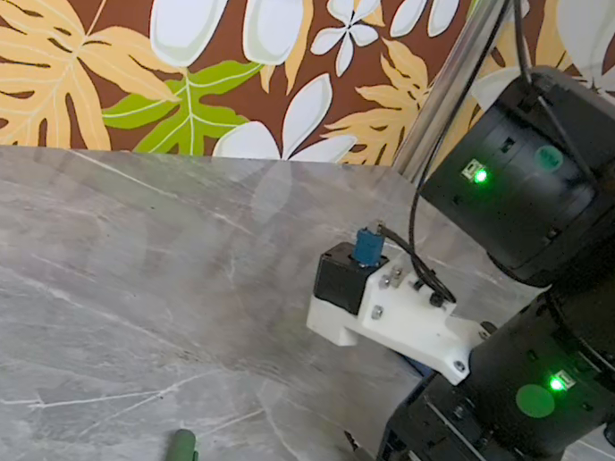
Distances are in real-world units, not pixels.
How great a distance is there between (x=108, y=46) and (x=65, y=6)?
0.055 meters

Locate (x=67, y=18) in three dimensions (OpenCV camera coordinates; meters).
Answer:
(-0.214, -0.175, 0.511)

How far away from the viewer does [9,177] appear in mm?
483

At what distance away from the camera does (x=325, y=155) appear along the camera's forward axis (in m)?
0.832

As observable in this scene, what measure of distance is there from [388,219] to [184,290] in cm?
34.8

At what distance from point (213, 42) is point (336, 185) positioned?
0.776 feet

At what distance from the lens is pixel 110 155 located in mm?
596

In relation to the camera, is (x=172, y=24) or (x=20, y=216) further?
(x=172, y=24)

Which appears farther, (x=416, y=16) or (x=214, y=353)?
(x=416, y=16)

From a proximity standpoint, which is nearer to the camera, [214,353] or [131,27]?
[214,353]

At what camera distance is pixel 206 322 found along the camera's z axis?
0.443m

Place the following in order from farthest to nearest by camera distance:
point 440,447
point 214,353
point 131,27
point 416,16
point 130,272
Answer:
point 416,16, point 131,27, point 130,272, point 214,353, point 440,447

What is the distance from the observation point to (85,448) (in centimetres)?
30.5

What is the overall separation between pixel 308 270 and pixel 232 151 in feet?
0.697

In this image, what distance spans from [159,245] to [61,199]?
94 mm

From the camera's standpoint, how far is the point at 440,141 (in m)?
0.875

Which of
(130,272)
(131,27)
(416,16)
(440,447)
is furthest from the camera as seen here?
(416,16)

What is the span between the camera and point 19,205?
1.500 feet

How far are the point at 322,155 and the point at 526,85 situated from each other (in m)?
0.561

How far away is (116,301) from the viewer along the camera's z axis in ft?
1.366

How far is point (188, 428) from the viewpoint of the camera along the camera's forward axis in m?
0.352

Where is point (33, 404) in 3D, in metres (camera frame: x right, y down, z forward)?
(-0.156, 0.093, 0.311)

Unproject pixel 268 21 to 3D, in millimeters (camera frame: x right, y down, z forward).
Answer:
(-49, -202, 654)
